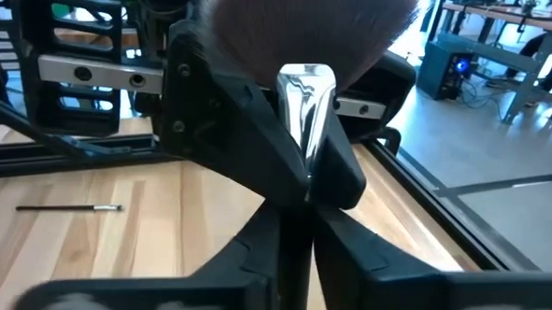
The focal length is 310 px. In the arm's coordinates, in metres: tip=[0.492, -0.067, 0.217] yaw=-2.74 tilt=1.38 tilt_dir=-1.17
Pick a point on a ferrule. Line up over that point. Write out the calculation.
Ferrule: pixel (307, 118)
Spot straight below the gripper: (301, 213)
Gap right in the picture ~ 0.001 m
Gap up in the picture ~ 0.013 m
Picture right, in the arm's axes = (cos(yaw), sin(yaw)) = (cos(-2.74), sin(-2.74)) = (-0.920, -0.391)
Picture up, in the arm's axes = (-sin(yaw), cos(yaw)) = (0.391, -0.920)
Move = gap right * picture right + gap up * picture up = 0.001 * (-0.920, -0.391) + 0.013 * (0.391, -0.920) = (0.004, -0.012) m
Target = tip + move = (0.492, -0.067) + (0.004, -0.012) = (0.496, -0.079) m
Length of the move = sqrt(0.004**2 + (-0.012)**2) = 0.013 m
Lined up before the move (within 0.02 m)? 0.013 < 0.02, so yes
